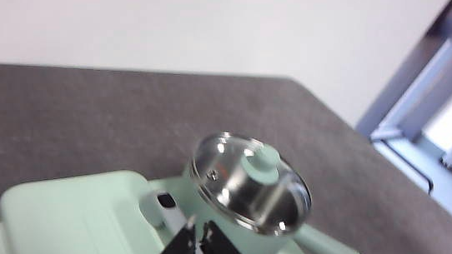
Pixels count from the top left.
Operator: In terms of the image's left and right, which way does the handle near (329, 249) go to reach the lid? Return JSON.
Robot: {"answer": "left"}
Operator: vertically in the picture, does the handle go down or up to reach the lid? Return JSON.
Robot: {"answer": "up"}
